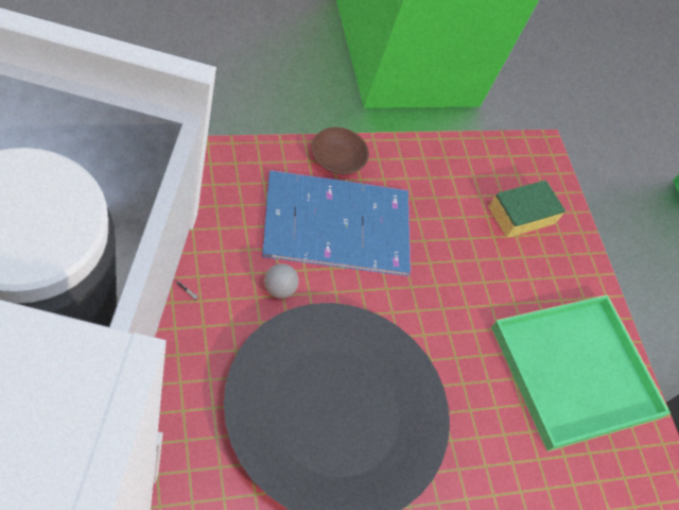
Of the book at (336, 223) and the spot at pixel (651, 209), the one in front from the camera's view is the book at (336, 223).
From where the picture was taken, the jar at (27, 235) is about 0.34m away.
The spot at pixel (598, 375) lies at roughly 1.07m from the camera.
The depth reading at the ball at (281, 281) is 1.00m.
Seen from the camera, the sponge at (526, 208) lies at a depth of 1.15m.
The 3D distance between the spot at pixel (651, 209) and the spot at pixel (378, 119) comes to 0.85m.
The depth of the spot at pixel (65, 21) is 2.34m.
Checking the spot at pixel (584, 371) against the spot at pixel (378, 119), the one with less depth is the spot at pixel (584, 371).
